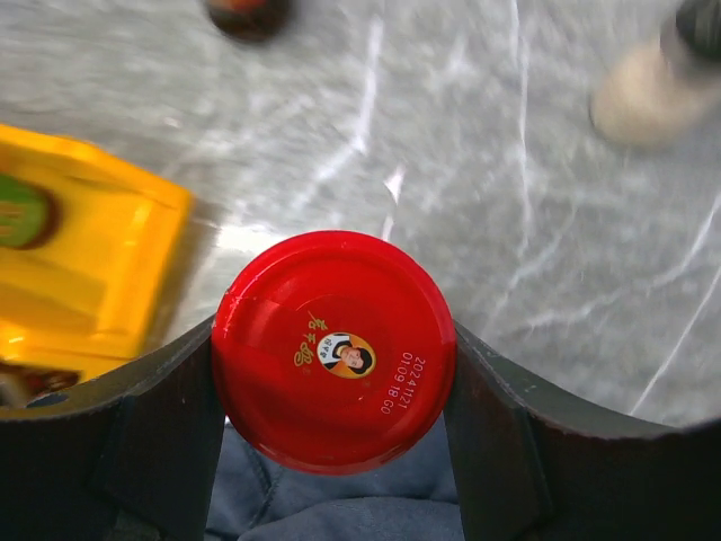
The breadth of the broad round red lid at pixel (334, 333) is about 6 cm.
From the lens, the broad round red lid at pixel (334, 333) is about 11 cm away.
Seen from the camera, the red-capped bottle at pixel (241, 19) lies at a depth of 30 cm.
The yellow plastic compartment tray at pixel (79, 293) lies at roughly 33 cm from the camera.
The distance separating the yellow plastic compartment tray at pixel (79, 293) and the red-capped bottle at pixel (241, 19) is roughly 23 cm.
